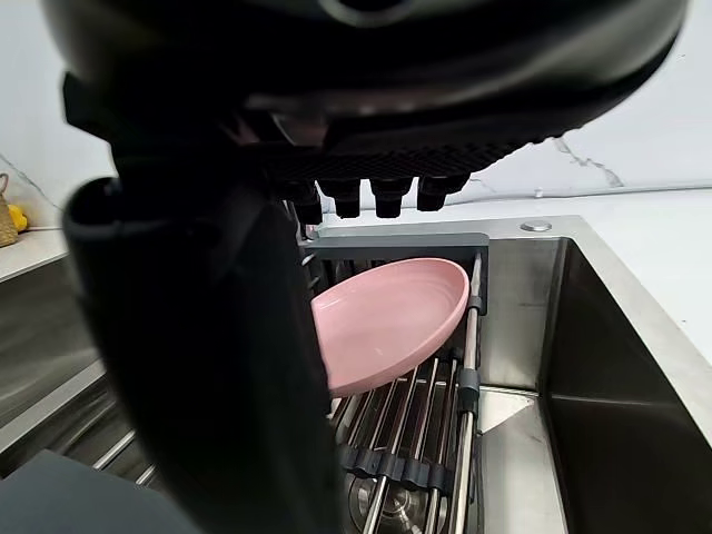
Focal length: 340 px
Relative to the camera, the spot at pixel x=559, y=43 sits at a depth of 0.040 m.
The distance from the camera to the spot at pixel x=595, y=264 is 0.265 m.
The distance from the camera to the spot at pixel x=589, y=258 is 0.276 m.
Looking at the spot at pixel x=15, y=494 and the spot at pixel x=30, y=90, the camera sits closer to the spot at pixel x=15, y=494.
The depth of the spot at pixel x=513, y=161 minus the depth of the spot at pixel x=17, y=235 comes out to -0.308 m.
